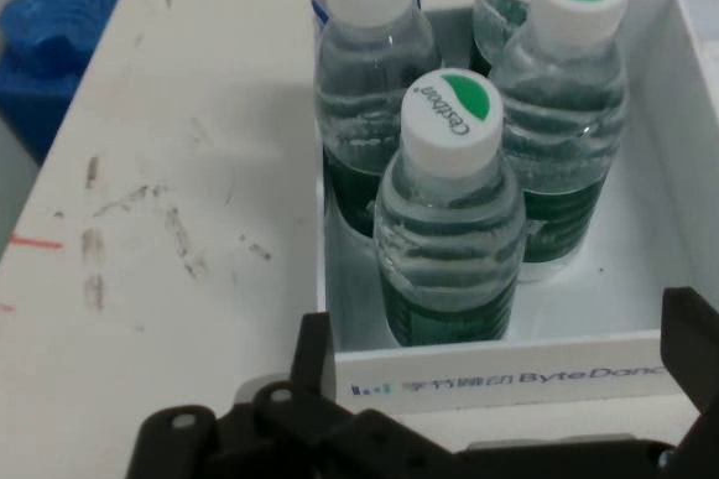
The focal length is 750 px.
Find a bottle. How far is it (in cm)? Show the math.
Pixel: (451, 199)
Endpoints: (376, 207), (522, 207)
Size in pixels = 522 − 376 = 146 px
True size ≈ 5.2 cm
Depth = focal length × true size ÷ size in pixels = 750 × 5.2 ÷ 146 = 26.7 cm
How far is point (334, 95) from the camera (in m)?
0.30
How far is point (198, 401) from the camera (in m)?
0.39
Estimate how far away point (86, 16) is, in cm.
59.4
